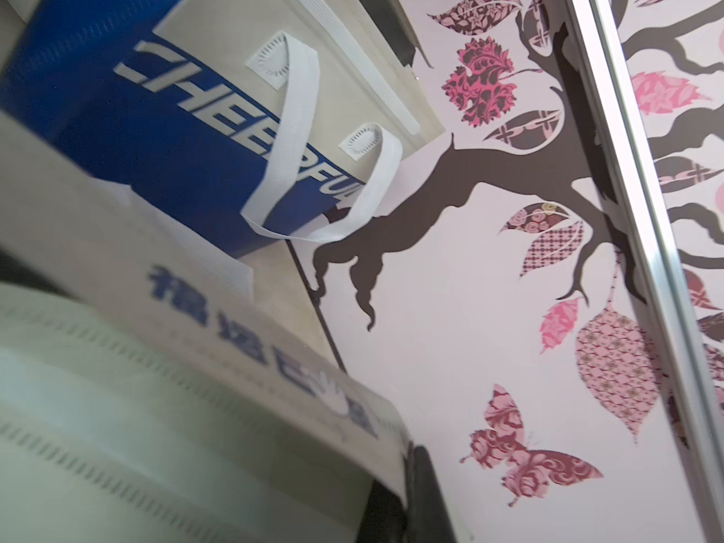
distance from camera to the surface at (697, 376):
365mm
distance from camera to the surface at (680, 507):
448mm
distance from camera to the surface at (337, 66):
226mm
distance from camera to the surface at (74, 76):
216mm
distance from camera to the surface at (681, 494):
442mm
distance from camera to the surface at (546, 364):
467mm
